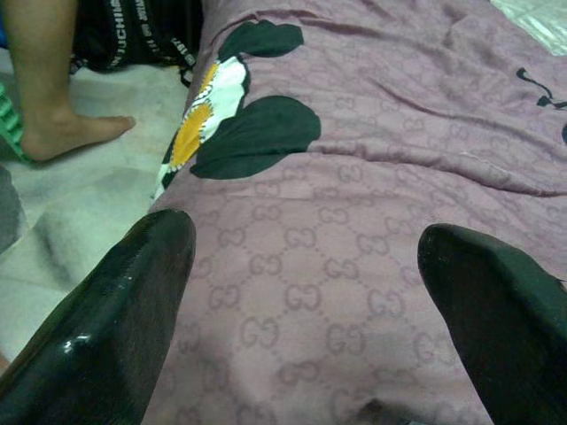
Input: Is the spot at pixel 468,361 or is the blanket at 337,203 the farther one from the camera? Return JSON.
Output: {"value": "blanket at 337,203"}
Input: Give me the range from the camera to the spot at pixel 248,136. (Unit: cm) A rough figure will do. Return JSON.
Output: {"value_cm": 27}
Input: The spot at pixel 383,247 — depth in cm? A rough figure will do. Return JSON.
Output: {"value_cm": 18}
Input: i need the depth for the spot at pixel 477,312
(Unit: cm) A rough figure will do. Return JSON.
Output: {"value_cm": 8}
